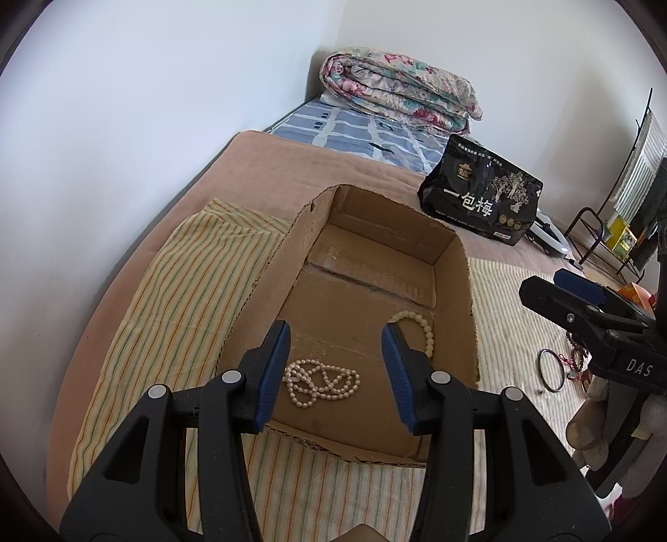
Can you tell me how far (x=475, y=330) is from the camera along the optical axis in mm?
189

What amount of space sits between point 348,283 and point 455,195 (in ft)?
0.870

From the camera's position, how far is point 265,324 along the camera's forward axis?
0.642 ft

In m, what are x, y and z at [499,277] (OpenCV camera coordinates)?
(0.264, 0.023, 0.349)

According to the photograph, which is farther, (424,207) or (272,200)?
(424,207)

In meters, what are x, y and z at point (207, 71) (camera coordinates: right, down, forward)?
(-0.195, -0.296, 0.279)

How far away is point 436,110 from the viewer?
939 mm

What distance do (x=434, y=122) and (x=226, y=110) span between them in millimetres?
937

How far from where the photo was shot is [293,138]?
22.80 inches

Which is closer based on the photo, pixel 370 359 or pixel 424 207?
pixel 370 359

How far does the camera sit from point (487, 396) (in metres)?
0.064

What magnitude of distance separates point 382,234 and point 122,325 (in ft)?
1.029

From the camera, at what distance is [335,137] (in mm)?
641

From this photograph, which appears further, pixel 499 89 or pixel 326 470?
pixel 499 89

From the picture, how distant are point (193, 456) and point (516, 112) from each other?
2.020 m

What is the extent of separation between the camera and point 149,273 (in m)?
0.219

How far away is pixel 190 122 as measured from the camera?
0.990 feet
